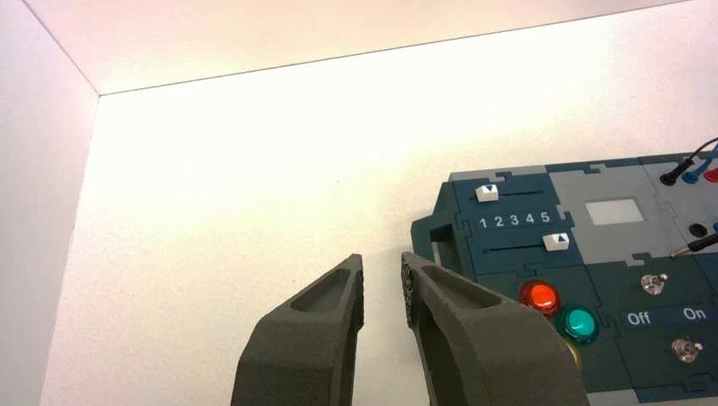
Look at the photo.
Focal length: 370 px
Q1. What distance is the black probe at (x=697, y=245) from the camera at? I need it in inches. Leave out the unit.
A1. 12.4

